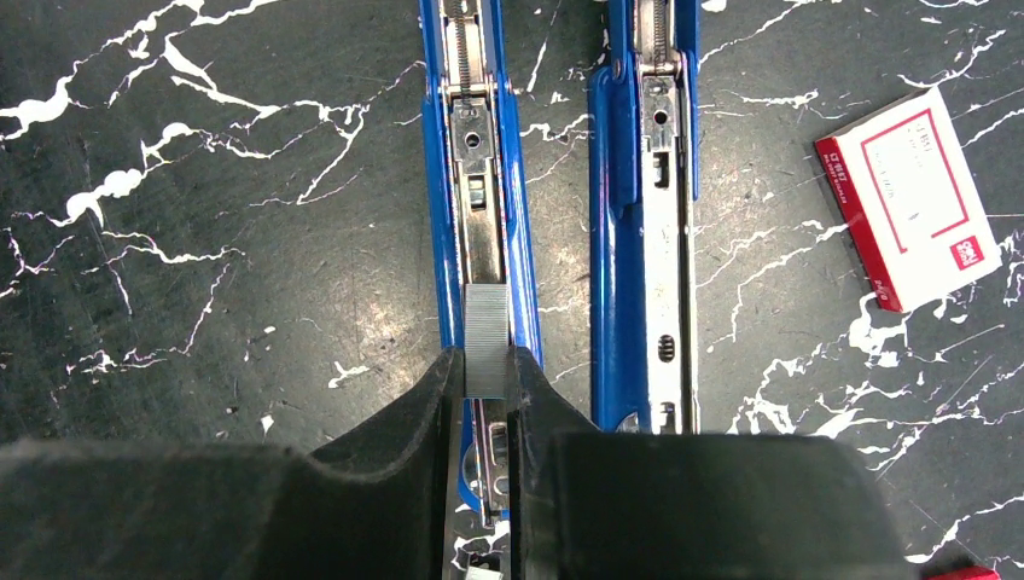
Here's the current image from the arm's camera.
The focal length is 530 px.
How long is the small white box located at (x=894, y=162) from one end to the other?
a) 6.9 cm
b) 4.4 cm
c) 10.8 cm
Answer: a)
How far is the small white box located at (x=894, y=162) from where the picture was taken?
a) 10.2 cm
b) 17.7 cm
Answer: b)
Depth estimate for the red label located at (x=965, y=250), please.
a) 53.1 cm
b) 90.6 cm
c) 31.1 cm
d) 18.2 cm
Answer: d)
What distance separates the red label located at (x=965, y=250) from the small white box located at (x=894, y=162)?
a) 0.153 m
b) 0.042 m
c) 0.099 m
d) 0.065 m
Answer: b)
